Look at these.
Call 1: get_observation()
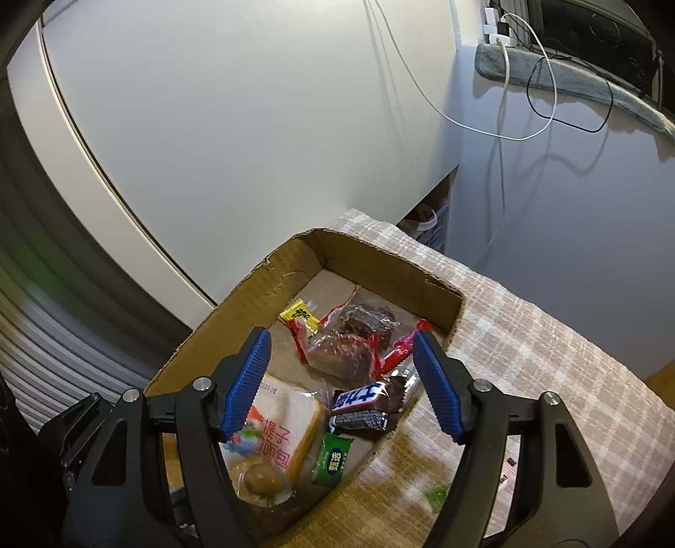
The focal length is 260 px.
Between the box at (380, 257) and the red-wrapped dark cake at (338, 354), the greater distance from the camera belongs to the box.
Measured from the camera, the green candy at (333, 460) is 153 mm away.
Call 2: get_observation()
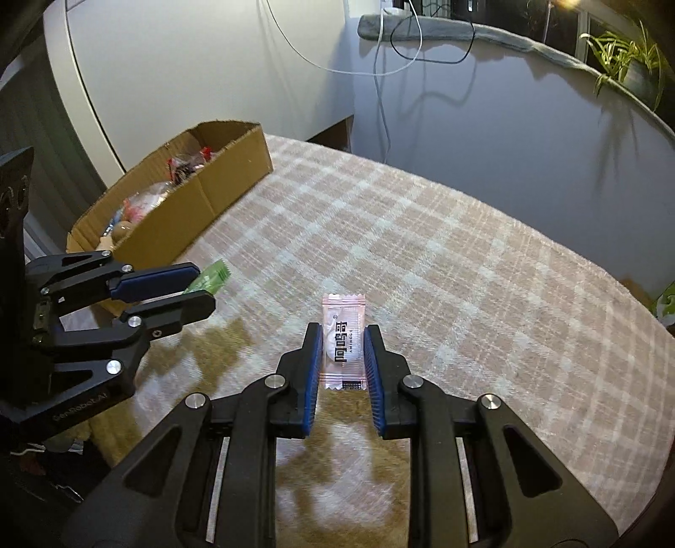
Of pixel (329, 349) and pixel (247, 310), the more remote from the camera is pixel (247, 310).
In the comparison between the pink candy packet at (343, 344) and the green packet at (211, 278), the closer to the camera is the pink candy packet.
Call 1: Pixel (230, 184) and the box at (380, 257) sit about 163 mm from each other.
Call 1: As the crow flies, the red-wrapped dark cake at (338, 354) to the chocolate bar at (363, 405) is 43 mm.
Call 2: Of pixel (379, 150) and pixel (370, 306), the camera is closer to pixel (370, 306).
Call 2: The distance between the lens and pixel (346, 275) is 197 mm.
